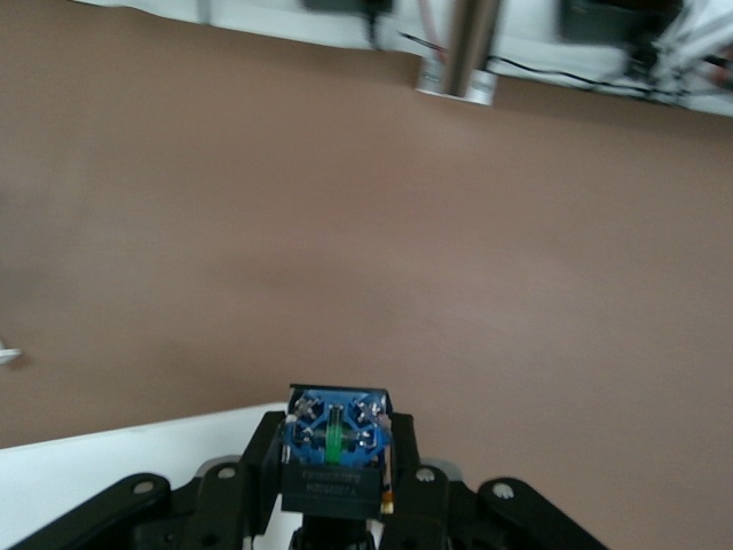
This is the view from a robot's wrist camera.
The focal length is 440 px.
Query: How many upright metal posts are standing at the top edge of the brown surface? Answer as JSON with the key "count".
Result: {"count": 1}
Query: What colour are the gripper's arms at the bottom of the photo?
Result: Black
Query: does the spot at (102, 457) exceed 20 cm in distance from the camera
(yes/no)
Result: Yes.
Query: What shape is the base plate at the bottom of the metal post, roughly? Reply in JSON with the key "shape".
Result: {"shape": "rectangular"}
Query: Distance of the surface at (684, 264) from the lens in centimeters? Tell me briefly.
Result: Its depth is about 47.0 cm.
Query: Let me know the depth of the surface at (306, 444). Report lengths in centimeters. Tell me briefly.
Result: Estimated at 14.7 cm.
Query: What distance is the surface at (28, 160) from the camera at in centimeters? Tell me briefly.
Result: Close to 55.3 cm.
